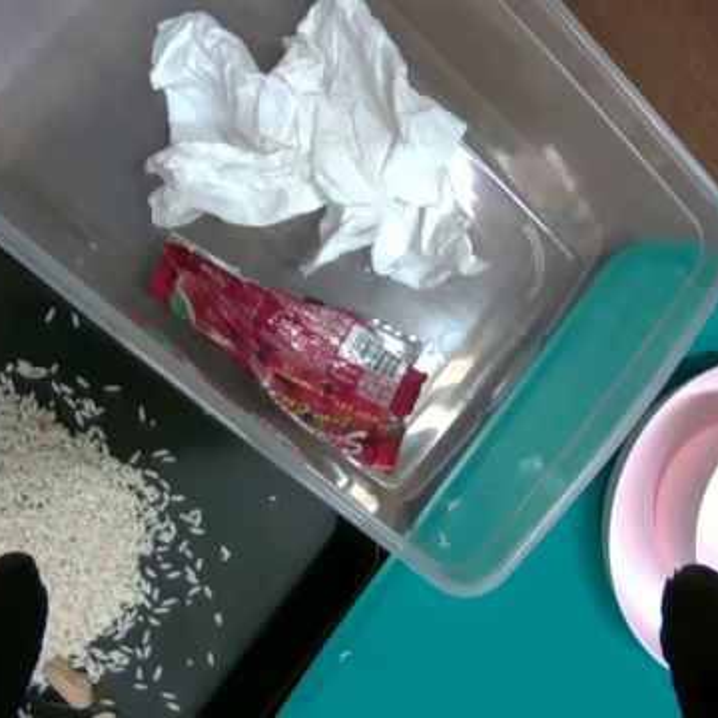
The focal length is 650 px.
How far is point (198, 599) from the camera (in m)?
0.313
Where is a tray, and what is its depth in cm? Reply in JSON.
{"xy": [525, 651], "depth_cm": 35.5}
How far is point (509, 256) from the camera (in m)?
0.335
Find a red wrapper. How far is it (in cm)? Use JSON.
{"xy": [330, 365], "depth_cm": 30.5}
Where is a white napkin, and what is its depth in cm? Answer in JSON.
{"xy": [308, 136], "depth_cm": 26.2}
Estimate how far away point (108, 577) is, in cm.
30.2
